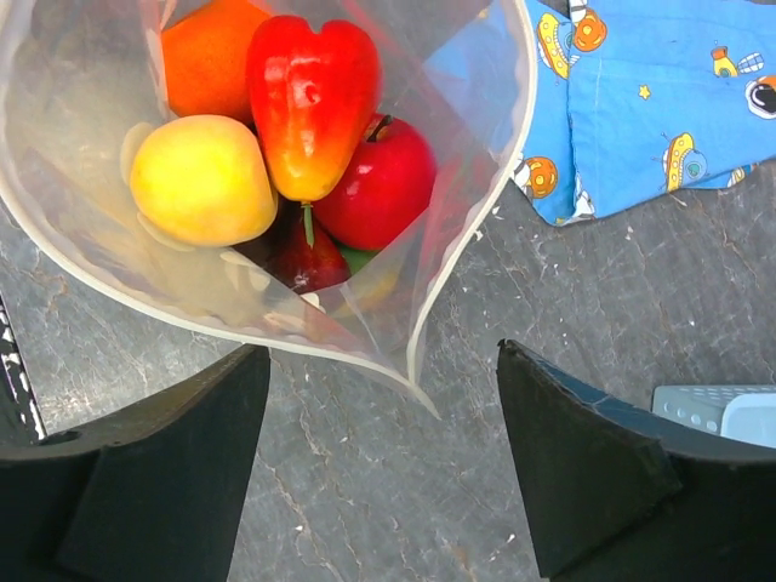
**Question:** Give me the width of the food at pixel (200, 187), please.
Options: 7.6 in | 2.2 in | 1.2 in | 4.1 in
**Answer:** 2.2 in

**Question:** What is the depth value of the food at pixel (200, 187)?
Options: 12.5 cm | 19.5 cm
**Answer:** 19.5 cm

